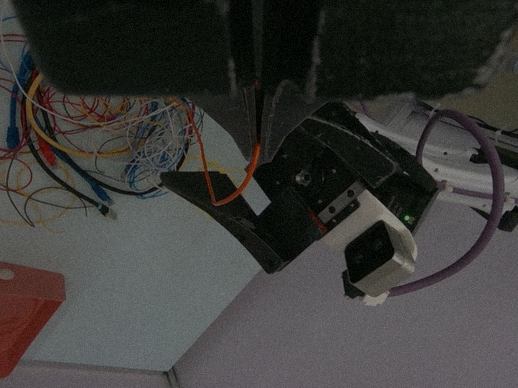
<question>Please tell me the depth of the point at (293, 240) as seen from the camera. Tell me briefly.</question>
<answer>The point at (293, 240) sits about 265 millimetres away.</answer>
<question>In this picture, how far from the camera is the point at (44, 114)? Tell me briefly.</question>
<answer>About 429 millimetres.</answer>
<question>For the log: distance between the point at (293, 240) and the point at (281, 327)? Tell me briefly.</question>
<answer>Straight line: 610 millimetres.</answer>
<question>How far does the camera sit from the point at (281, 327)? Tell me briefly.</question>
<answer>794 millimetres from the camera.</answer>
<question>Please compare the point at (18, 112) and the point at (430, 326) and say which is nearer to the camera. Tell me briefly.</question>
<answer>The point at (18, 112) is nearer.</answer>
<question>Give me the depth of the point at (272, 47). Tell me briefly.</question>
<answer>Close to 53 millimetres.</answer>
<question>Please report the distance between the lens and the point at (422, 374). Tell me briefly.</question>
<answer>Depth: 587 millimetres.</answer>
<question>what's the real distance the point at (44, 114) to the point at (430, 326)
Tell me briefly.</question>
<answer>That's roughly 755 millimetres.</answer>
